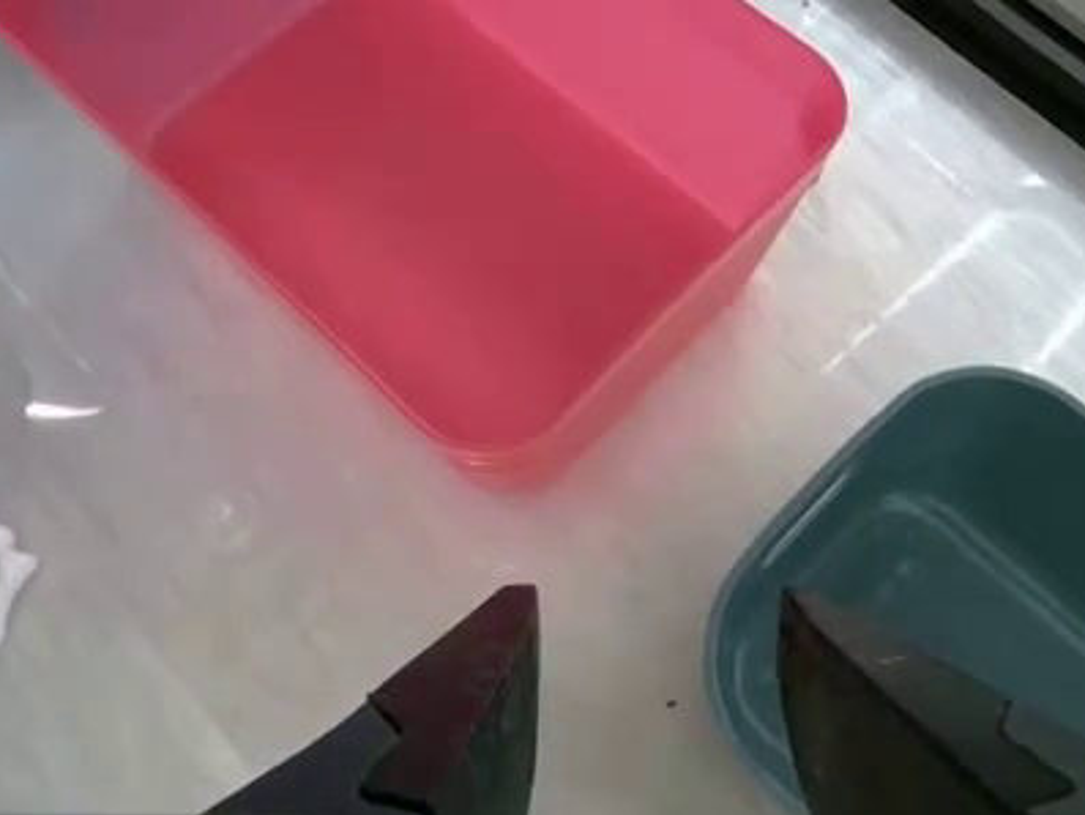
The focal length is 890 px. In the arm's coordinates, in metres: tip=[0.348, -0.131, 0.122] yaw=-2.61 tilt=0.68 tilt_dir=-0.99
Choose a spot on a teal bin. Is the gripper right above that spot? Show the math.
Teal bin: pixel (1067, 630)
Where the gripper would land: (658, 712)
Offset right in the image ~ 0.106 m
Offset up in the image ~ 0.020 m
Image right, in the arm's axes = (cos(yaw), sin(yaw)) = (cos(-2.61), sin(-2.61)) = (-0.862, -0.507)
Image up, in the arm's axes = (-sin(yaw), cos(yaw)) = (0.507, -0.862)
Move = offset right * image right + offset up * image up = 0.106 * (-0.862, -0.507) + 0.020 * (0.507, -0.862) = (-0.081, -0.071) m
New position = tip + move = (0.348, -0.131) + (-0.081, -0.071) = (0.267, -0.202) m
Length of the move = sqrt((-0.081)**2 + (-0.071)**2) = 0.108 m
Lined up (within 0.02 m)? 0.108 >= 0.02, so no
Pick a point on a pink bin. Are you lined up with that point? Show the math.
Pink bin: pixel (468, 192)
Where the gripper would land: (658, 712)
Offset right in the image ~ -0.053 m
Offset up in the image ~ 0.150 m
Image right, in the arm's axes = (cos(yaw), sin(yaw)) = (cos(-2.61), sin(-2.61)) = (-0.862, -0.507)
Image up, in the arm's axes = (-sin(yaw), cos(yaw)) = (0.507, -0.862)
Move = offset right * image right + offset up * image up = -0.053 * (-0.862, -0.507) + 0.150 * (0.507, -0.862) = (0.122, -0.102) m
New position = tip + move = (0.348, -0.131) + (0.122, -0.102) = (0.470, -0.233) m
Length of the move = sqrt(0.122**2 + (-0.102)**2) = 0.159 m
Lined up (within 0.02 m)? 0.159 >= 0.02, so no
